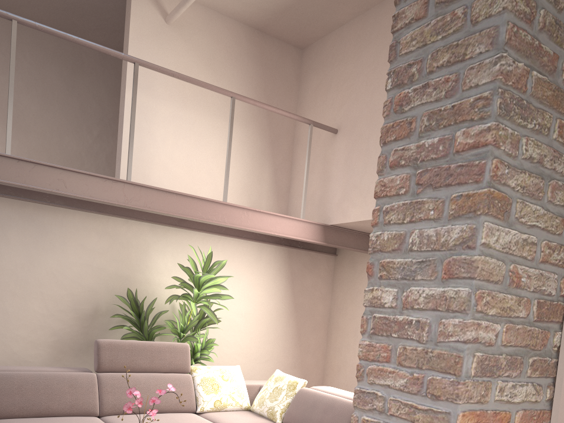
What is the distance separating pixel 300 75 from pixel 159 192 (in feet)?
8.72

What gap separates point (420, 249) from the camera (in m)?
1.44

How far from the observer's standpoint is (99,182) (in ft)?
14.8

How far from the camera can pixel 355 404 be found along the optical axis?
1.52 metres

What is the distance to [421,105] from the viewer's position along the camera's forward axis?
156 cm

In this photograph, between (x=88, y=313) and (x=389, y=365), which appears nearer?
(x=389, y=365)

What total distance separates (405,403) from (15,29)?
4.10 m

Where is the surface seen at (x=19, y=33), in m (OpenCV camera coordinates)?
(-2.90, -1.88, 6.79)

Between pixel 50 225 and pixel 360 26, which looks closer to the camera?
pixel 50 225

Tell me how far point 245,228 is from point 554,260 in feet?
12.6

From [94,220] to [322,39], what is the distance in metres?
3.13

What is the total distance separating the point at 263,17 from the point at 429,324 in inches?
210

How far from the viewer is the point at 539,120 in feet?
4.72

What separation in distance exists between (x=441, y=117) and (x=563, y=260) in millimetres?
520

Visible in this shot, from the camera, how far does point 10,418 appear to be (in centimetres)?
354

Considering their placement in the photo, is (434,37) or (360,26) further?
(360,26)

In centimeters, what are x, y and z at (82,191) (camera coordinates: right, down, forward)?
(-155, -14, 443)

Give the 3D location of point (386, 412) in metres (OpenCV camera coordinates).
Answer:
(0.29, 0.55, 1.42)

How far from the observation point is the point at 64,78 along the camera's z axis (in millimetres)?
6979

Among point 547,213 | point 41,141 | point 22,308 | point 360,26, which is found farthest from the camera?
point 41,141

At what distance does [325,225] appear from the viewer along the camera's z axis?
566 cm

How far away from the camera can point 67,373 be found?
3918 mm

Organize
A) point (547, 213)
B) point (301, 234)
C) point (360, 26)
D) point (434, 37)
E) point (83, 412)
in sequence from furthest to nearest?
point (360, 26)
point (301, 234)
point (83, 412)
point (434, 37)
point (547, 213)
